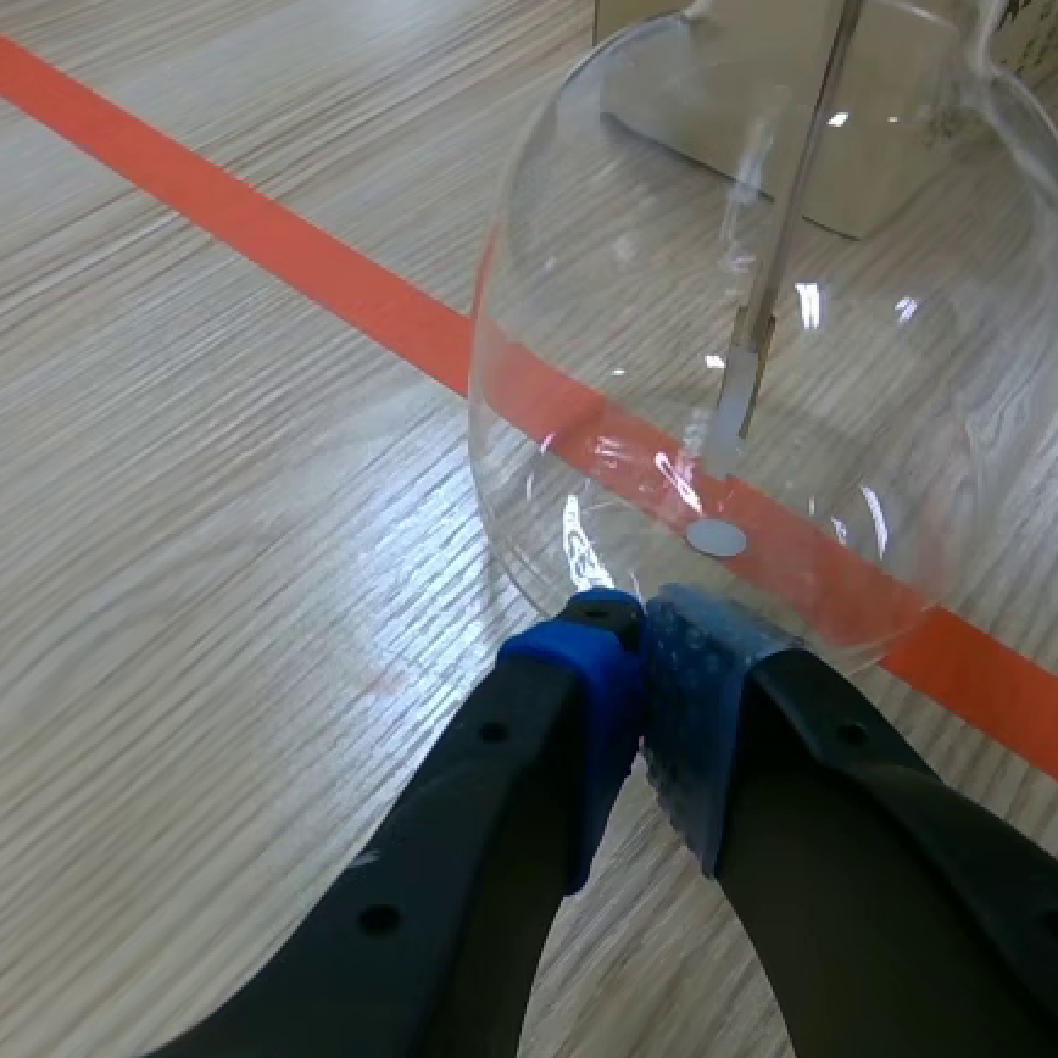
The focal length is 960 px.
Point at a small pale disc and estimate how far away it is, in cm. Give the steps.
Location: (715, 537)
Opposite edges: (687, 528), (745, 548)
Size in pixels = √((745 - 687)² + (548 - 528)²) = 61 px
Actual size ≈ 1.4 cm
Distance = focal length × actual size / size in pixels = 960 × 1.4 / 61 = 22.0 cm
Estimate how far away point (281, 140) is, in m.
0.266
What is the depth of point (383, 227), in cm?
24.6
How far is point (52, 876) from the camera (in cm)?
15.3
